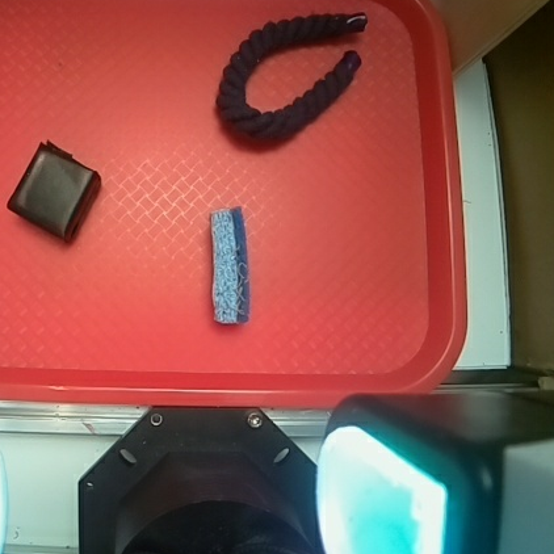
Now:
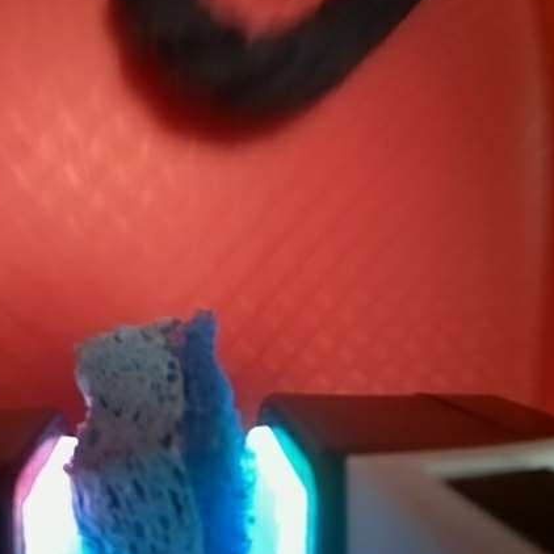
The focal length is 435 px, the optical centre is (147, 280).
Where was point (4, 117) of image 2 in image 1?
[177, 143]
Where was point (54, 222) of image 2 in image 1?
[192, 180]
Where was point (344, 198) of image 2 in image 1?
[315, 175]
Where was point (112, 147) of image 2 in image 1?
[215, 154]
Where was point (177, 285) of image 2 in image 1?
[239, 206]
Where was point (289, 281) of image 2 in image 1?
[288, 208]
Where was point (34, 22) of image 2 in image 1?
[189, 111]
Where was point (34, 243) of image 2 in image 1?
[185, 187]
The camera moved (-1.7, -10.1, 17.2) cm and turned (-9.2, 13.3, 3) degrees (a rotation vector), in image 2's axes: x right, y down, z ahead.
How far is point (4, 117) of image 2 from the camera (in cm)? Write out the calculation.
Match in image 1: (177, 143)
Lens distortion: small
With the camera's turn undone = (177, 143) rotated by (9.2, -13.3, -3) degrees = (64, 60)
Shift in x = 64 − 4 = 60 px
Pixels from centre = 64 − 147 = -83 px
Depth = (focal length × move right − pixels from centre × move ahead) ÷ shift = (435 × (-1.7) − (-83) × 17.2) ÷ 60 = (-739.5 − (-1427.6)) ÷ 60 = 688.1 ÷ 60 = 11.5 cm
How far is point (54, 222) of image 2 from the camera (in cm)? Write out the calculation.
Match in image 1: (192, 180)
Lens distortion: small
With the camera's turn undone = (192, 180) rotated by (9.2, -13.3, -3) degrees = (83, 102)
Shift in y = 102 − 222 = -120 px
Pixels from centre = 102 − 280 = -178 px
Depth = (focal length × move down − pixels from centre × move ahead) ÷ shift = (435 × (-10.1) − (-178) × 17.2) ÷ (-120) = (-4393.5 − (-3061.6)) ÷ (-120) = -1331.9 ÷ (-120) = 11.1 cm
